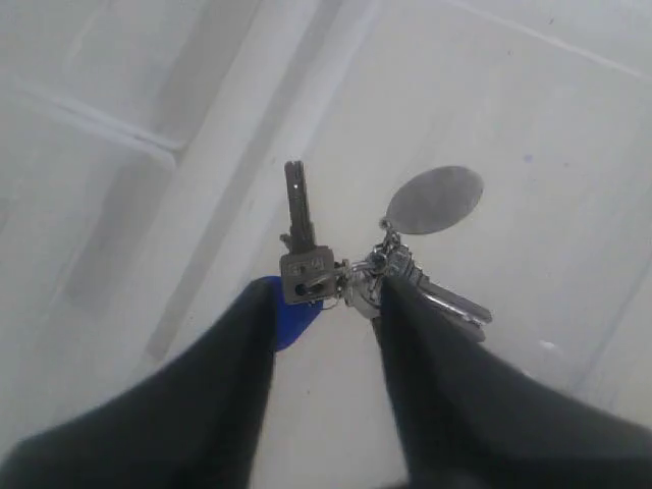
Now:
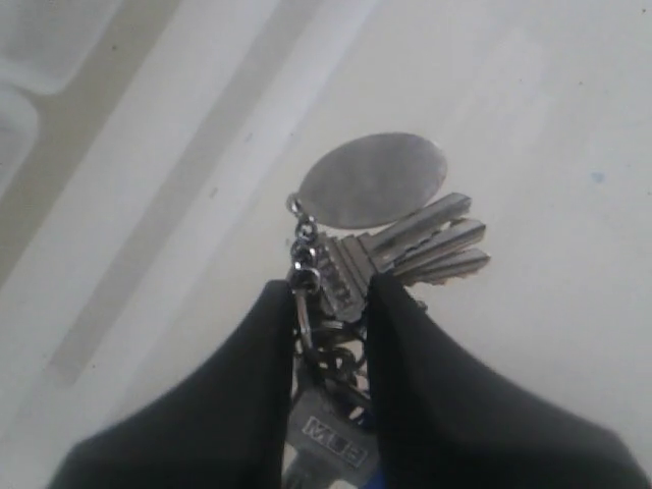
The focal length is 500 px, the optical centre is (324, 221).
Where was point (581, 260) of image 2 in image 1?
[523, 220]
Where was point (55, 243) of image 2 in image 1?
[137, 264]
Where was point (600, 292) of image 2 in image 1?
[540, 242]
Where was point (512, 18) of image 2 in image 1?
[453, 53]
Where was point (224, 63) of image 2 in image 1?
[247, 113]
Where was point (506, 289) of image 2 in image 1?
[473, 249]
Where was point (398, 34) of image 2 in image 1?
[372, 74]
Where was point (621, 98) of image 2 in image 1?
[538, 100]
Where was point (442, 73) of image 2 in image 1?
[408, 99]
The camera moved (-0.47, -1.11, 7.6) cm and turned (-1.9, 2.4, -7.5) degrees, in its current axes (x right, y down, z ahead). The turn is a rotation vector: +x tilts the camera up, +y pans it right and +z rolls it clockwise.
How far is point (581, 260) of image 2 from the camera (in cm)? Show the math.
In image 1: (523, 220)
Lens distortion: small
With the camera's turn undone = (523, 220) rotated by (1.9, -2.4, 7.5) degrees = (499, 228)
Disparity in x = 499 - 581 = -82 px
Pixels from centre = 499 - 324 = 175 px
Depth = (focal length × move right - pixels from centre × move ahead) / disparity = (500 × (-0.47) - 175 × 7.6) / (-82) = (-235 - 1330) / (-82) = -1565 / (-82) = 19.1 cm
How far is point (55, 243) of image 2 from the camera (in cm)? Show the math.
In image 1: (137, 264)
Lens distortion: small
With the camera's turn undone = (137, 264) rotated by (1.9, -2.4, 7.5) degrees = (110, 221)
Disparity in x = 110 - 55 = 55 px
Pixels from centre = 110 - 324 = -214 px
Depth = (focal length × move right - pixels from centre × move ahead) / disparity = (500 × (-0.47) - (-214) × 7.6) / 55 = (-235 - (-1626.4)) / 55 = 1391.4 / 55 = 25.3 cm
